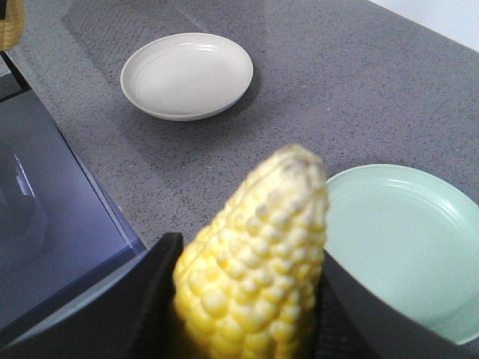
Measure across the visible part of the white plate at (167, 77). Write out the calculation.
Real span ≈ 19.3 cm
Edges: (120, 77), (251, 77)
Span in the image = 251 − 120 = 131 px
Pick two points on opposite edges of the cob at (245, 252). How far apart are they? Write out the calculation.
Real span ≈ 3.4 cm
Edges: (186, 247), (323, 259)
Span in the image = √((323 − 186)² + (259 − 247)²) = 138 px
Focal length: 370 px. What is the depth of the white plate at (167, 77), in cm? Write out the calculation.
Depth = focal length × real span ÷ span in the image = 370 × 19.3 ÷ 131 = 54.5 cm
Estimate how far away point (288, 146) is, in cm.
48.8
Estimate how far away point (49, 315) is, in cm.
41.2
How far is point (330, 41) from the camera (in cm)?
63.3
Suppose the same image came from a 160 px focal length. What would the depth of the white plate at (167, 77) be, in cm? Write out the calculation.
Depth = focal length × real span ÷ span in the image = 160 × 19.3 ÷ 131 = 23.6 cm
